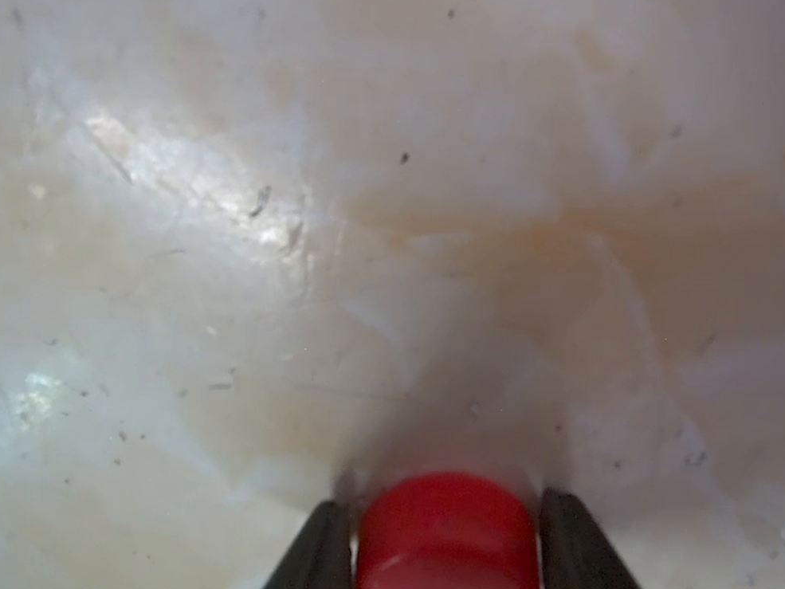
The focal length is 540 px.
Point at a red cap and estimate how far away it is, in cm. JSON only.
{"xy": [445, 534], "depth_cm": 8.2}
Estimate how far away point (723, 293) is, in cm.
7.9
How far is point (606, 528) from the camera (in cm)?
9.6
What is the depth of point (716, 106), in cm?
7.0
